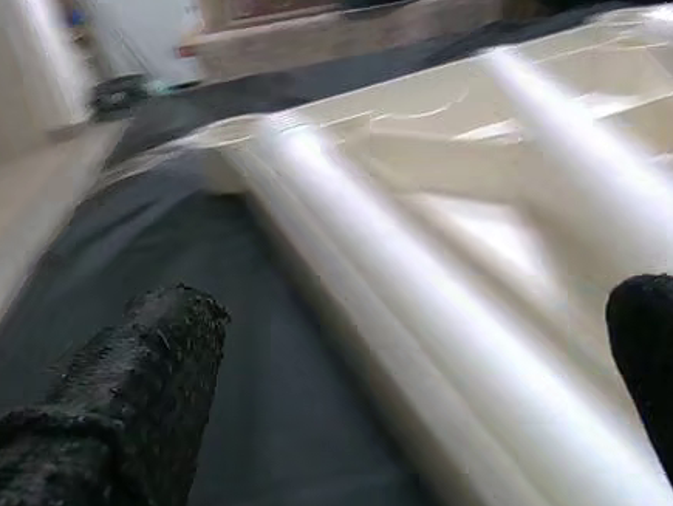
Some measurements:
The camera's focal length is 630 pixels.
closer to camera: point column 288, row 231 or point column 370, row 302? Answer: point column 370, row 302
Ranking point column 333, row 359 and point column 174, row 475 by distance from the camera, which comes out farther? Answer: point column 333, row 359
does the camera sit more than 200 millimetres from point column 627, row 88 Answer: yes
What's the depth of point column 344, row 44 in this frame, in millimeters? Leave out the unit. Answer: 1002
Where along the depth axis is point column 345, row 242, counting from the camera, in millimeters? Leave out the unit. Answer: 264
